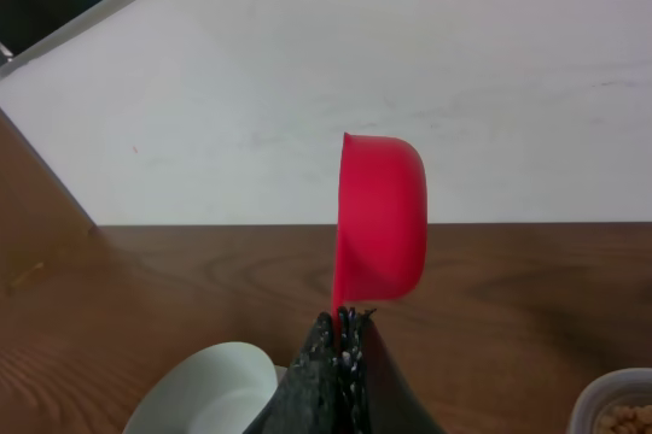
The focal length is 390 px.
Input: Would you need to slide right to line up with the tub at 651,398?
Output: Yes.
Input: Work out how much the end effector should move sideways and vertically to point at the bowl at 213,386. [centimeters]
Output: 9.9 cm to the left; 18.6 cm down.
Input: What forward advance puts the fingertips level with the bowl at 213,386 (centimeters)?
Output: 15.7 cm.
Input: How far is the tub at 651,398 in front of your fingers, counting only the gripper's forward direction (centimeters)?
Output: 7.0 cm.
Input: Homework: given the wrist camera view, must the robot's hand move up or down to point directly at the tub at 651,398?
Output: Down.
